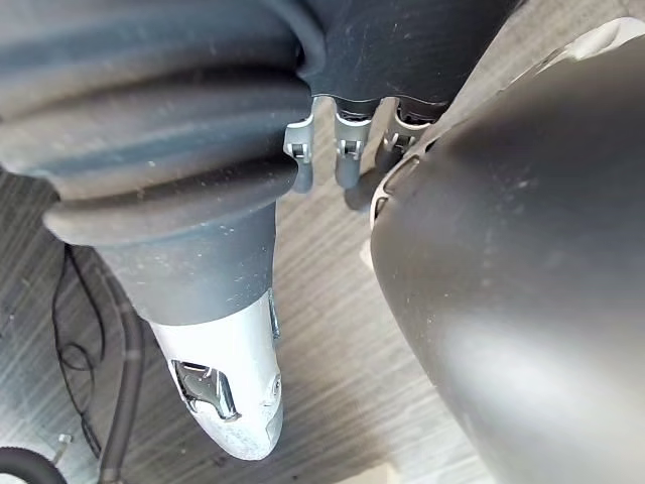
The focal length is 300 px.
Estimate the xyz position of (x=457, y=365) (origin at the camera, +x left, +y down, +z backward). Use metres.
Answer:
(-0.028, 0.022, -0.061)

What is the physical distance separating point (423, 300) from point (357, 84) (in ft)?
0.195

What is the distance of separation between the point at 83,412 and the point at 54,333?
293mm

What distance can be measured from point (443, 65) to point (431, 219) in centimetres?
3.7

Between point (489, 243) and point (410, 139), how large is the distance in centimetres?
8.4

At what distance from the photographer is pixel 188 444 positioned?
0.922 metres

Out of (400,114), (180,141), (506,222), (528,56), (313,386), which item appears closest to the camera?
(180,141)

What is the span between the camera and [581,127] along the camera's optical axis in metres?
0.064

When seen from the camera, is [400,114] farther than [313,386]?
No

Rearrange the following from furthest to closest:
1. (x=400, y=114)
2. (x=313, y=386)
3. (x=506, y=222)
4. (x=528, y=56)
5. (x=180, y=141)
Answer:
(x=313, y=386) > (x=528, y=56) > (x=400, y=114) > (x=506, y=222) > (x=180, y=141)

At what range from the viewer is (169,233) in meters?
0.039

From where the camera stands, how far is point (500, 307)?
55 millimetres

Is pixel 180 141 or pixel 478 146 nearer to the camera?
pixel 180 141

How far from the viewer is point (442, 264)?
71mm

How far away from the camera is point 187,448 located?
0.927m

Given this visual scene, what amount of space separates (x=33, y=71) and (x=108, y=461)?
0.785m

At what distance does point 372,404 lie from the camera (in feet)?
2.462

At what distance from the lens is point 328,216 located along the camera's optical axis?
2.075 ft

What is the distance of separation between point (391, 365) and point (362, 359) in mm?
68

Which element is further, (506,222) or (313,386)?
(313,386)

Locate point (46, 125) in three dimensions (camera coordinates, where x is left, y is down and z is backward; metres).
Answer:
(0.027, -0.013, -0.031)

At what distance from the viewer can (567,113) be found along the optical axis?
2.69 inches

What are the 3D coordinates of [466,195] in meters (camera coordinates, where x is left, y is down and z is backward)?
(-0.040, -0.015, -0.081)
